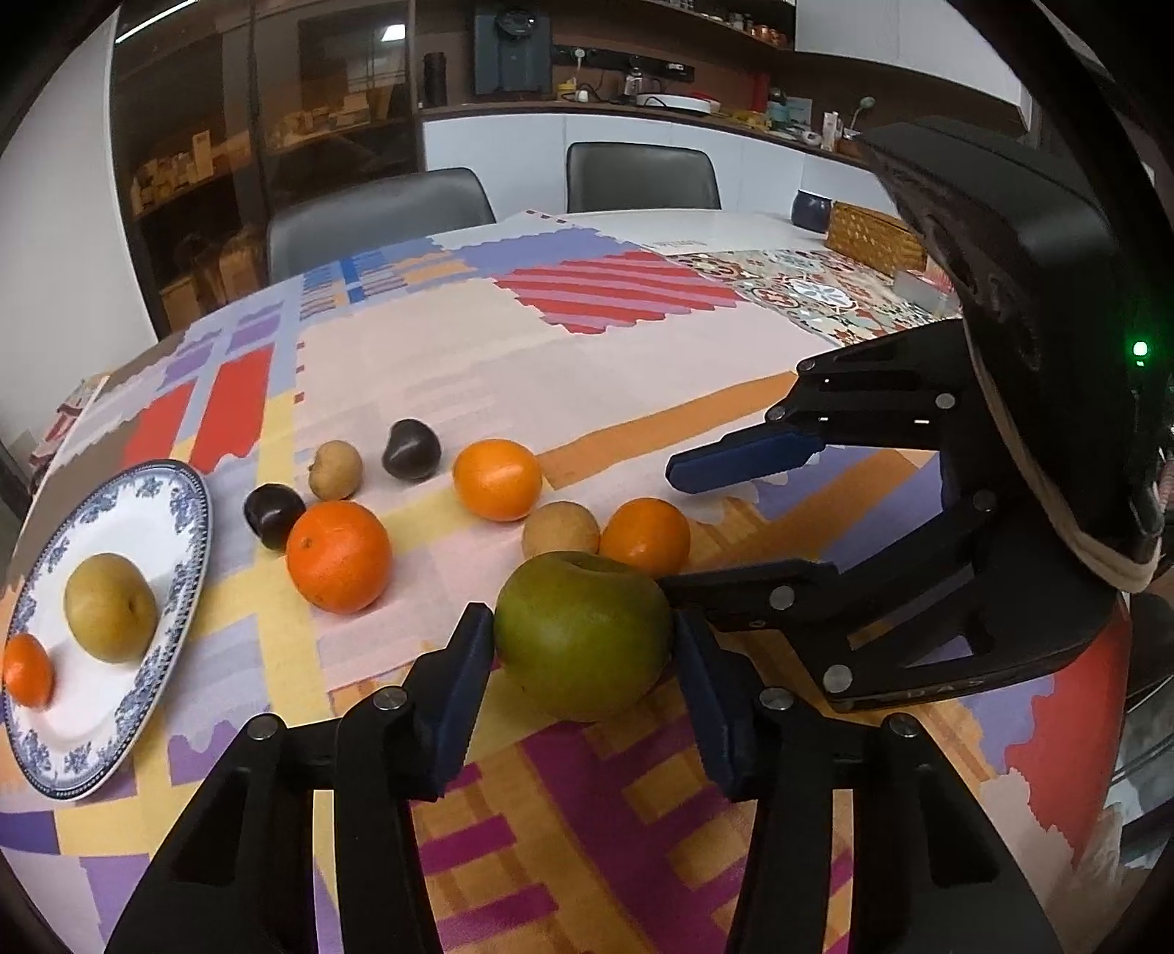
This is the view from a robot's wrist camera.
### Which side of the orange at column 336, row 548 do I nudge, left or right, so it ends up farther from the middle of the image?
Right.

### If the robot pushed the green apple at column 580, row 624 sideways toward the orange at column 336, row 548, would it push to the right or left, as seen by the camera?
Left.

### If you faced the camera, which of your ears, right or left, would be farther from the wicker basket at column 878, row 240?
Right.

